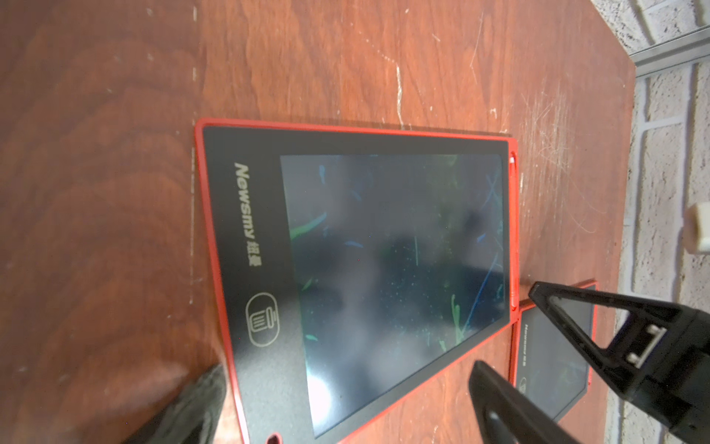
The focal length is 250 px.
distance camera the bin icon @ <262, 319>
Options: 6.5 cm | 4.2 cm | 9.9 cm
9.9 cm
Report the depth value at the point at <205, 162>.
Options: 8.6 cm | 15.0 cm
8.6 cm
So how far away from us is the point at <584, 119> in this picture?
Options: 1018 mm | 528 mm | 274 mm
274 mm
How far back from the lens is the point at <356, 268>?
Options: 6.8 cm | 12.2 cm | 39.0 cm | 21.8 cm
12.2 cm
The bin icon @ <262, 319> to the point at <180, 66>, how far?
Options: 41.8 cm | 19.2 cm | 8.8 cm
8.8 cm
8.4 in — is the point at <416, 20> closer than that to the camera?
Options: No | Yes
Yes
